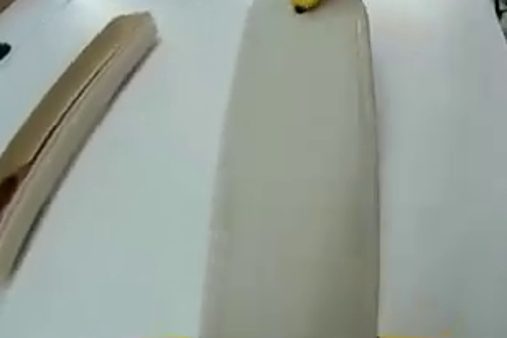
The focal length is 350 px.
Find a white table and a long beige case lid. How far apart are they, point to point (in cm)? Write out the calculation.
White table: pixel (147, 277), depth ≈ 14.6 cm
Long beige case lid: pixel (293, 195), depth ≈ 10.7 cm
Offset across the image ≈ 7.9 cm
Depth offset = 14.6 − 10.7 = 3.9 cm
Straight-line distance = √(offset across the image² + depth offset²) = √(7.9² + 3.9²) = 8.8 cm
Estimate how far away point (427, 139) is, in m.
0.18
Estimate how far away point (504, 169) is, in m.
0.16
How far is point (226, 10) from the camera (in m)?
0.28
